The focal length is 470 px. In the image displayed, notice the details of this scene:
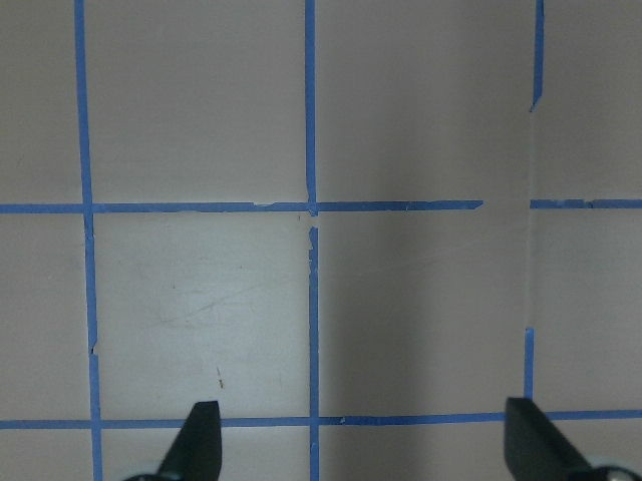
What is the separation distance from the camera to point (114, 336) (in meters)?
0.51

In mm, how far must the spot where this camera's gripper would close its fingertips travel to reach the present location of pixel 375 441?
400

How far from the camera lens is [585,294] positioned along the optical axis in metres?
0.51

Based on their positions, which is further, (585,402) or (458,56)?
(585,402)

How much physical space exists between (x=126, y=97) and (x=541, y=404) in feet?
1.84

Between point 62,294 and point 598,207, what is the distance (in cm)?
58.8

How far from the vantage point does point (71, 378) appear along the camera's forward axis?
1.670ft

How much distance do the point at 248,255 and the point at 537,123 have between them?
1.117 ft

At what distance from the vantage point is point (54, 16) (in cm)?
48.0

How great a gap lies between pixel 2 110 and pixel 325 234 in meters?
0.36

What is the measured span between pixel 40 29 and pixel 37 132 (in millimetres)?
106

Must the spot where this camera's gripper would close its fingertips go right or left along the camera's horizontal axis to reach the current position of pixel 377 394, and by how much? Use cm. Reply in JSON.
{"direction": "right", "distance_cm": 4.8}

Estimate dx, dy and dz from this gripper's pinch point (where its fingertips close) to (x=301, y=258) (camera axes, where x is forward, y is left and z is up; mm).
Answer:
(344, 37, 40)

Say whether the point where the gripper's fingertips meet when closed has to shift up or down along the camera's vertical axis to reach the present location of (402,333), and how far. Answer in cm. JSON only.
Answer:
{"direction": "down", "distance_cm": 4.3}

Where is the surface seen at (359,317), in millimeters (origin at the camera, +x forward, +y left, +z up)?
(510, -39, -82)

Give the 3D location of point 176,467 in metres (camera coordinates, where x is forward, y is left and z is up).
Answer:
(0.111, 0.035, -0.054)

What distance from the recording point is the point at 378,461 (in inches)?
20.59

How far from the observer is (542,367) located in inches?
20.41

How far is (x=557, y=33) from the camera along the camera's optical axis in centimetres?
49.1

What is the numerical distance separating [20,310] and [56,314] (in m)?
0.04

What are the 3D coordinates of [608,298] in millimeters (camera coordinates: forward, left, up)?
(514, -315, -62)

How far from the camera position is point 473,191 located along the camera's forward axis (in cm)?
50.2

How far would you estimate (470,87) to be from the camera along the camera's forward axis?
0.49 metres
